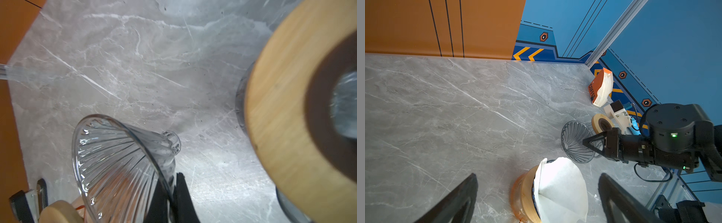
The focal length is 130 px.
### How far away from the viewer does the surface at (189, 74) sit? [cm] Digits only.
17.9

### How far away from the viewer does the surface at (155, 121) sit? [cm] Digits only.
20.5

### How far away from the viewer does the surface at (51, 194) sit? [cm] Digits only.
35.9

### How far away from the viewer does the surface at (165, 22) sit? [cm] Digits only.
19.2

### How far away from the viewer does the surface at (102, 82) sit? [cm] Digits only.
25.3

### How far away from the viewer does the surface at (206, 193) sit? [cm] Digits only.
17.5

